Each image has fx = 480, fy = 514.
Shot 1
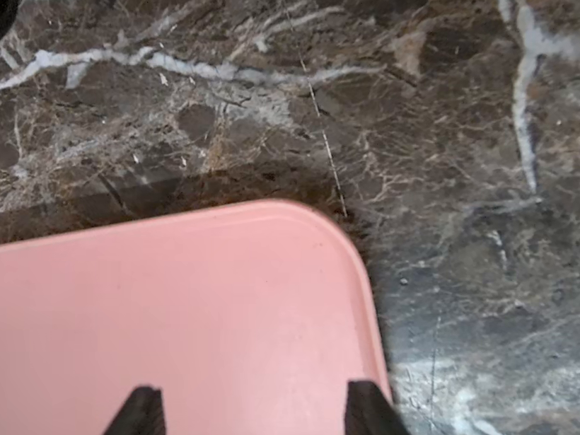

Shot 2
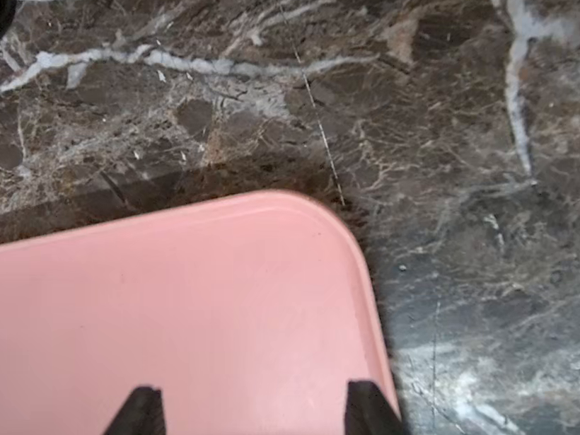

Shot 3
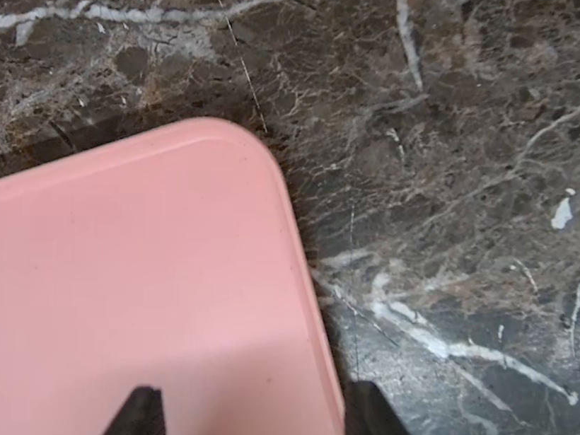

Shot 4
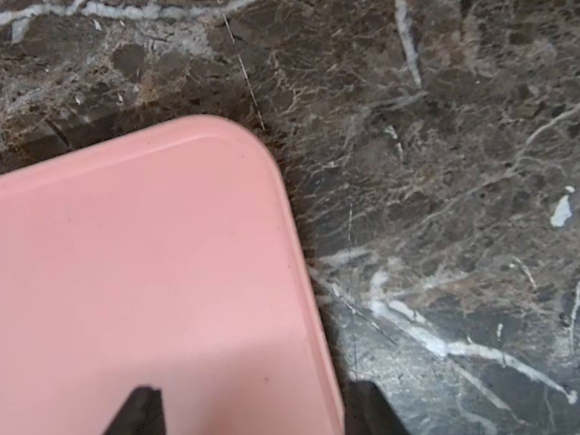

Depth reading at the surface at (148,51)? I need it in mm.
199
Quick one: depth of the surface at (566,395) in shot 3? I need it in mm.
203
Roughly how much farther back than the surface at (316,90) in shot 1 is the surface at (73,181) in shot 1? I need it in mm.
28
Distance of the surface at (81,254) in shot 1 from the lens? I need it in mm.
208
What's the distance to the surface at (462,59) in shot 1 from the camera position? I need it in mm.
164
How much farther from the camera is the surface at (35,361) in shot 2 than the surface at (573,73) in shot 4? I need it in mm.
56
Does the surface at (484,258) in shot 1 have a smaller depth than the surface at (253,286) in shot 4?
Yes.
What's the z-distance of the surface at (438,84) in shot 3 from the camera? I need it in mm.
185
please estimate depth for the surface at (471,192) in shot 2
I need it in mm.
176
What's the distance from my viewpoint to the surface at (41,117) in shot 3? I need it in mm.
217
